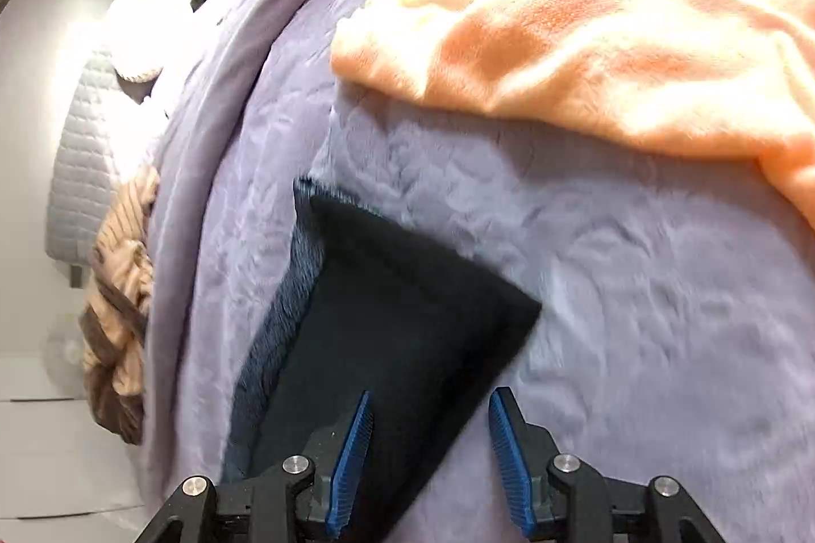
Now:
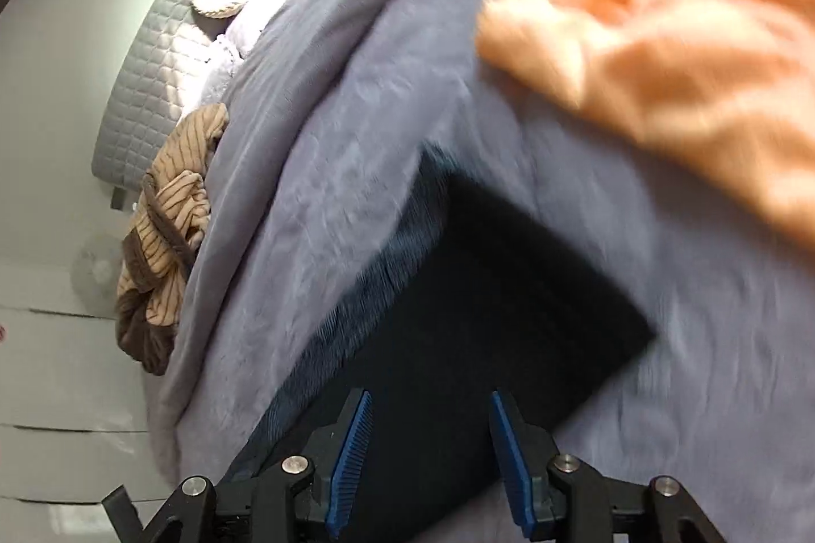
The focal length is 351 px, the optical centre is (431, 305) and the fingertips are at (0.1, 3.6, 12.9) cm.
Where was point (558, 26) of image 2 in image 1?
[405, 26]
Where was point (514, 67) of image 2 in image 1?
[366, 77]
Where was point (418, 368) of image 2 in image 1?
[331, 390]
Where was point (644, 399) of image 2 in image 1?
[539, 379]
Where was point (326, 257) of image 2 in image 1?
[243, 300]
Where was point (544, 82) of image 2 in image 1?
[391, 83]
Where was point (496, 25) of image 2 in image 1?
[345, 42]
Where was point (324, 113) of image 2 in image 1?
[229, 162]
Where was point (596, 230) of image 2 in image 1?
[463, 214]
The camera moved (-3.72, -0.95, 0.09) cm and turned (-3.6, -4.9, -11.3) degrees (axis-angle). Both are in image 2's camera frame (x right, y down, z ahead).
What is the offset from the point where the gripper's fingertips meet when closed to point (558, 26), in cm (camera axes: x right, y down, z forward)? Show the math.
Same point in image 1: (405, 26)
Lens distortion: too large to triangulate
Depth by eye ≈ 12.3 cm
Right of the camera ≈ 6.3 cm
Down from the camera ≈ -13.8 cm
Offset = (right, down, depth) - fingertips = (6.3, -13.8, 12.3) - (0.1, 3.6, 12.9) = (6.2, -17.4, -0.6) cm
Between the fingers? no
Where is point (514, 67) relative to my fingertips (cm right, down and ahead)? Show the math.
Same point in image 1: (366, 77)
Lens distortion: too large to triangulate
Depth by eye ≈ 14.0 cm
Right of the camera ≈ 4.1 cm
Down from the camera ≈ -11.7 cm
Offset = (right, down, depth) - fingertips = (4.1, -11.7, 14.0) - (0.1, 3.6, 12.9) = (4.0, -15.3, 1.1) cm
Between the fingers? no
